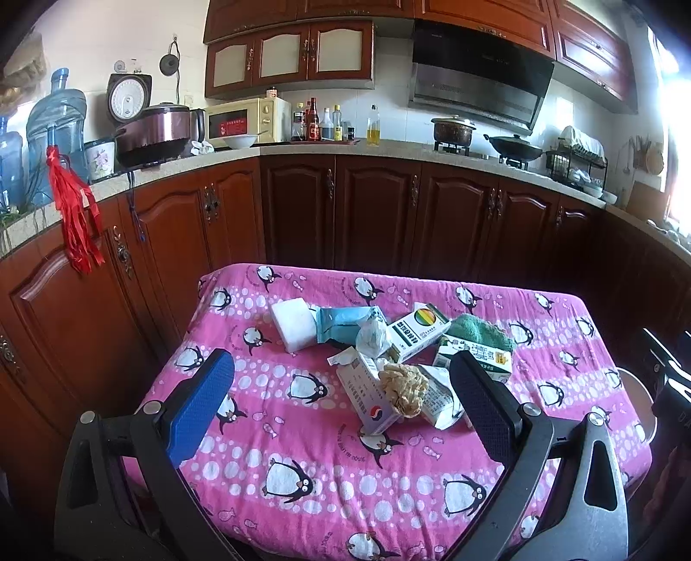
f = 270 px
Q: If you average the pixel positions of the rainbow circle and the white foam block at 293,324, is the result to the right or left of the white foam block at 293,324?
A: right
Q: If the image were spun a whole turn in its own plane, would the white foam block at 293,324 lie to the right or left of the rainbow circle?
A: left
